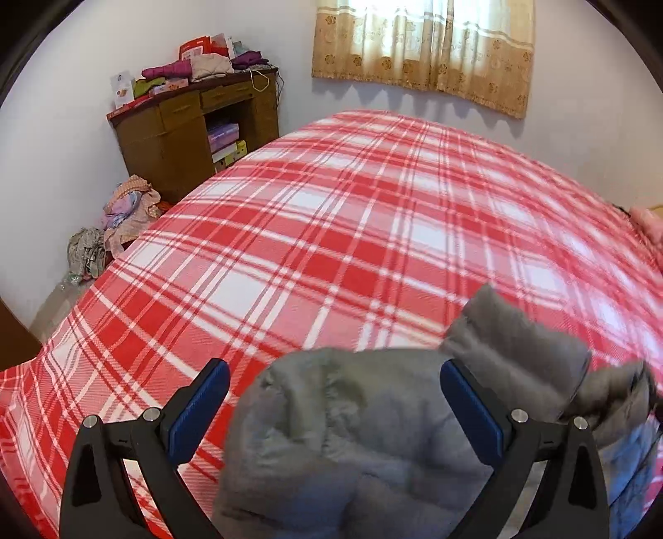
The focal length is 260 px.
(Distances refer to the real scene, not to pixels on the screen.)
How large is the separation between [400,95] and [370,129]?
3.679 ft

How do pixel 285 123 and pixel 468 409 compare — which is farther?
pixel 285 123

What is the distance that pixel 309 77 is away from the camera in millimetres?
1422

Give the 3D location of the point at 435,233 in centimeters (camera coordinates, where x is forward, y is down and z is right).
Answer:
(29.3, -6.3, 12.5)

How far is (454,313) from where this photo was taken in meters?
0.215

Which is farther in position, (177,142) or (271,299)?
(177,142)

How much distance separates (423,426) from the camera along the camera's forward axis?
0.427 feet

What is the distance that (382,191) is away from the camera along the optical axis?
35.8cm

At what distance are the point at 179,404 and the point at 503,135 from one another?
6.384ft

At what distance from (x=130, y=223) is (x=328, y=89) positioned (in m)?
1.591

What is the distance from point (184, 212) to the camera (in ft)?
1.064

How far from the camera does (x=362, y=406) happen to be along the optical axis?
0.449 ft

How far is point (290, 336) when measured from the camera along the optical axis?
199 millimetres

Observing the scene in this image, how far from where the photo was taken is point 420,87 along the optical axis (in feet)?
3.926

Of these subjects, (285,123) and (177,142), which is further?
(285,123)

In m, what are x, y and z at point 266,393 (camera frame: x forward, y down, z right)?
(0.136, 0.063, -0.039)

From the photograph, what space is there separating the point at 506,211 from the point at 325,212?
31.1cm
